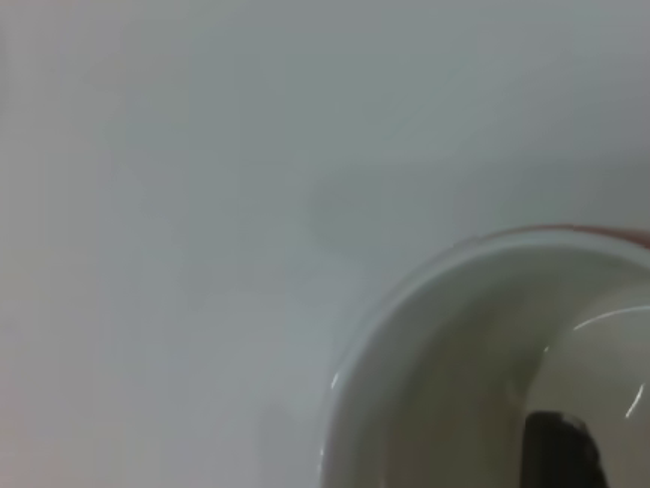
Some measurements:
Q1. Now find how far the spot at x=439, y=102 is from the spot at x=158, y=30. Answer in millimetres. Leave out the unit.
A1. 92

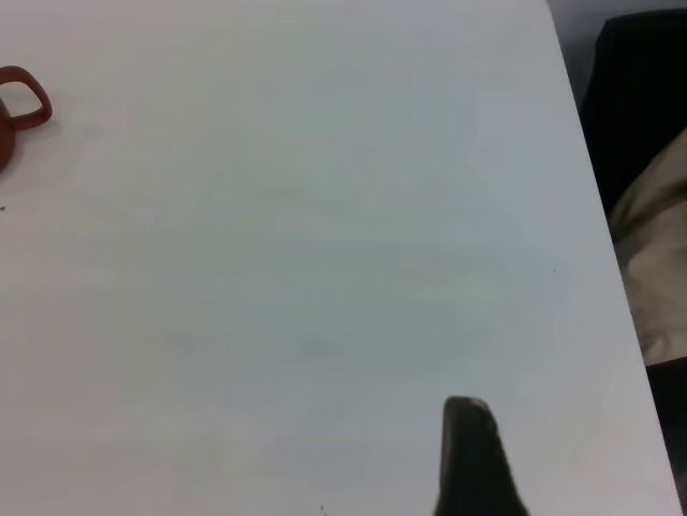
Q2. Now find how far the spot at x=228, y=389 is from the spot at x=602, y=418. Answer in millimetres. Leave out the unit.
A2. 264

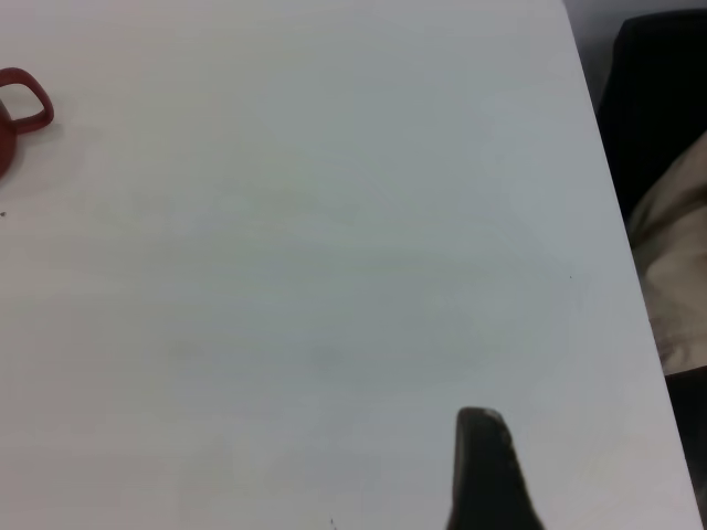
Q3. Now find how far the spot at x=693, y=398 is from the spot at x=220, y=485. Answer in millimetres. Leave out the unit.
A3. 465

